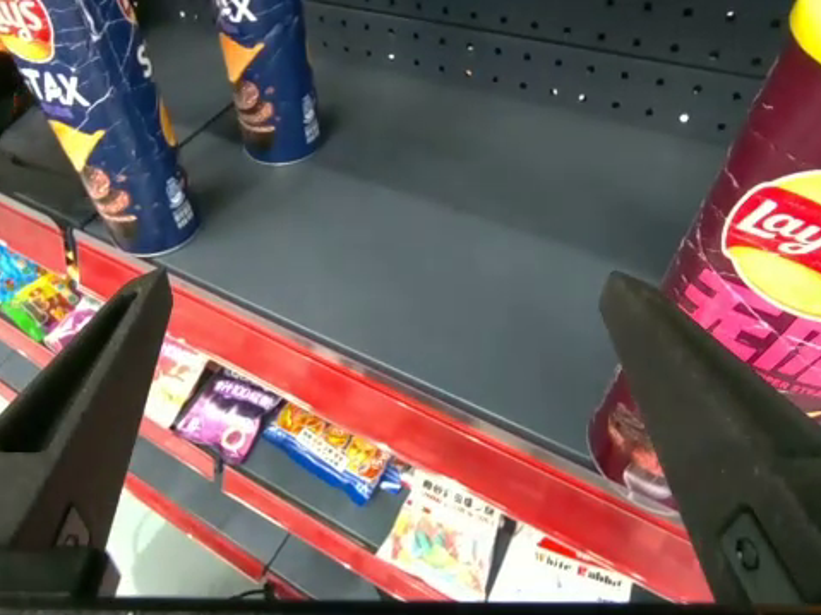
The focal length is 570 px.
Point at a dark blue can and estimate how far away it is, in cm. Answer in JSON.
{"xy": [283, 120], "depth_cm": 41.4}
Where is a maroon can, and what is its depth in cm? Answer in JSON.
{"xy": [779, 274], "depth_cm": 15.1}
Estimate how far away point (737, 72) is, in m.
0.380
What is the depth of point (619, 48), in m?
0.408
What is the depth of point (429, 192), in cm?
40.7
